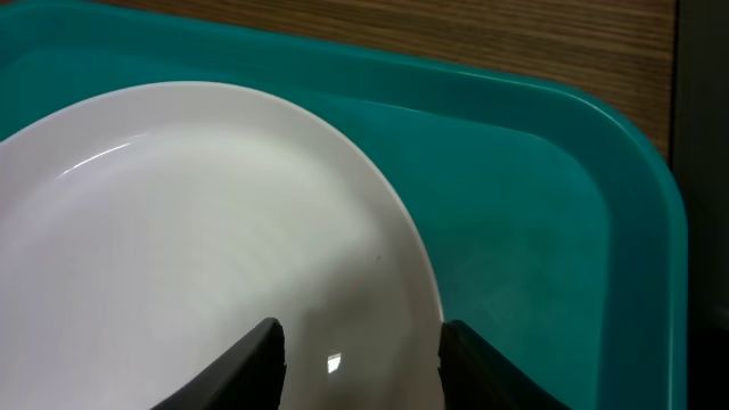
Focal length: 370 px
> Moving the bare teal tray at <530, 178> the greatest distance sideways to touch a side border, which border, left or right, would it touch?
Left
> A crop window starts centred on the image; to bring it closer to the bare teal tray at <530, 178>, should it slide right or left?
Right
